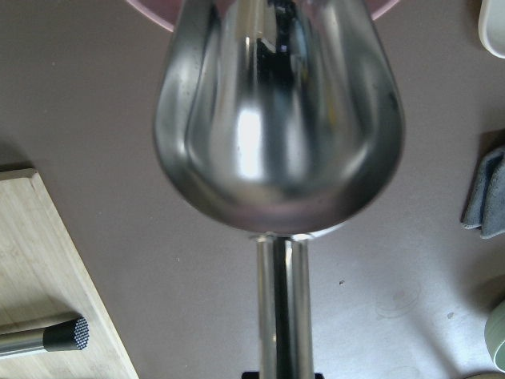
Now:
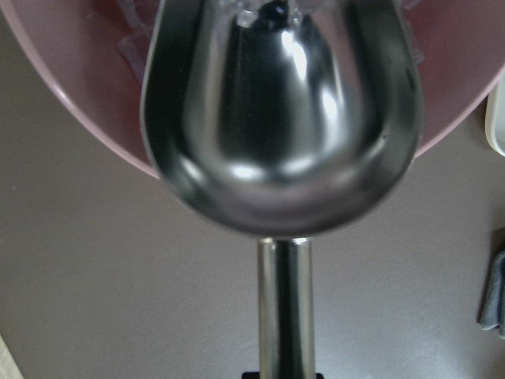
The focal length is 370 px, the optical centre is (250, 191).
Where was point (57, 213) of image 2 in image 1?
[87, 90]
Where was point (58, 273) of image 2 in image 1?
[90, 144]
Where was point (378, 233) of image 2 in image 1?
hidden
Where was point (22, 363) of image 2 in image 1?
[64, 220]
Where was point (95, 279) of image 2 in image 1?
[120, 152]
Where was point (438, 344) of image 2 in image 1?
[422, 238]
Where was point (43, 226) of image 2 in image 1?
[76, 101]
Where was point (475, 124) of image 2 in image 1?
[470, 23]
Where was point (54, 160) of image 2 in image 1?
[84, 40]
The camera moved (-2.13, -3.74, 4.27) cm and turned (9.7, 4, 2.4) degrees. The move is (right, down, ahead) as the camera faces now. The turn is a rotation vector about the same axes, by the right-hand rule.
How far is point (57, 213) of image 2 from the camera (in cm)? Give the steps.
Match in image 1: (87, 90)
Lens distortion: small
Without the rotation = (87, 90) rotated by (-9.7, -4, -2.4) degrees = (58, 160)
Disparity in y = 160 - 213 = -53 px
Pixels from centre = 160 - 191 = -31 px
Depth = (focal length * move down - pixels from centre * move ahead) / disparity = (370 * (-3.74) - (-31) * 4.27) / (-53) = (-1383.8 - (-132.37)) / (-53) = -1251.43 / (-53) = 23.6 cm
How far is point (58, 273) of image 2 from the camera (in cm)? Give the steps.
Match in image 1: (90, 144)
Lens distortion: small
Without the rotation = (90, 144) rotated by (-9.7, -4, -2.4) degrees = (59, 214)
Disparity in y = 214 - 273 = -59 px
Pixels from centre = 214 - 191 = 23 px
Depth = (focal length * move down - pixels from centre * move ahead) / disparity = (370 * (-3.74) - 23 * 4.27) / (-59) = (-1383.8 - 98.21) / (-59) = -1482.01 / (-59) = 25.1 cm
